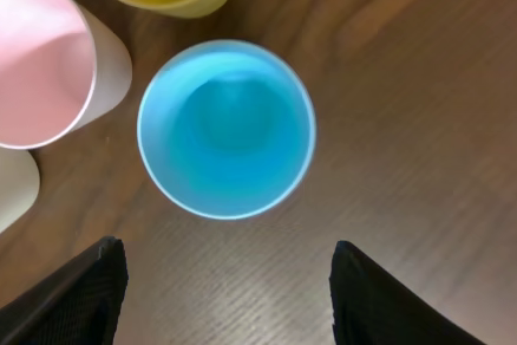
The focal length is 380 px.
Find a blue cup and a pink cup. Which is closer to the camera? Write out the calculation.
Blue cup: pixel (227, 130), depth ≈ 24.4 cm
Pink cup: pixel (15, 60), depth ≈ 21.1 cm
Comparison: 21.1 < 24.4
Closer to the camera: pink cup
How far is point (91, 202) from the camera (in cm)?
26.0
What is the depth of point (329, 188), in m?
0.246
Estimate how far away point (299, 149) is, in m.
0.174
